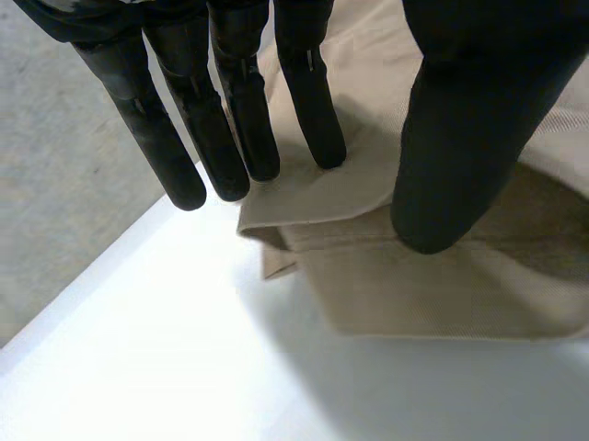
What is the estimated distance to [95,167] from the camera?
0.57m

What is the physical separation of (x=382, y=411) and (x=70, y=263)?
538mm

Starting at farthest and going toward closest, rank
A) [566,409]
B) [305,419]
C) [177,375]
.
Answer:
[177,375] → [305,419] → [566,409]

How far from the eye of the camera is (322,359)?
0.30 metres

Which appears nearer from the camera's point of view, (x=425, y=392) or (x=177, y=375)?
(x=425, y=392)

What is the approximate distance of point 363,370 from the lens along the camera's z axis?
284mm

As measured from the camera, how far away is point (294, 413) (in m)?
0.29

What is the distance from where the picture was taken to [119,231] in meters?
0.60

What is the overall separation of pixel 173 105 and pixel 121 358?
0.40 m

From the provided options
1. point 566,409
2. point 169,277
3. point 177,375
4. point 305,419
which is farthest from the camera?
point 169,277

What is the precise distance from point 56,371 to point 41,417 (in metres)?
0.06

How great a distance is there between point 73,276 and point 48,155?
0.636 feet

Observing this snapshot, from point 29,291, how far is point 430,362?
0.60m

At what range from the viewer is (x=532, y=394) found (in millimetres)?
226

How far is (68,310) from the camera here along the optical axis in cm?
52.7

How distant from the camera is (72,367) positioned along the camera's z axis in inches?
17.15

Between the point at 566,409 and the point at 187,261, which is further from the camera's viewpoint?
the point at 187,261

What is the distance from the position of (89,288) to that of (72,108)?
0.890ft

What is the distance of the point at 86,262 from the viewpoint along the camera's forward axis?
0.59 meters

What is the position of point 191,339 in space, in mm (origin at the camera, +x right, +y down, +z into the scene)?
(-110, 123, 382)

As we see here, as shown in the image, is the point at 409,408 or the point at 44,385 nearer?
the point at 409,408

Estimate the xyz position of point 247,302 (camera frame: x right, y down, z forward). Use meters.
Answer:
(-0.051, 0.083, 0.379)

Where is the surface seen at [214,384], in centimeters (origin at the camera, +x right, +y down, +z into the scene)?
(-7.5, 15.1, 33.7)
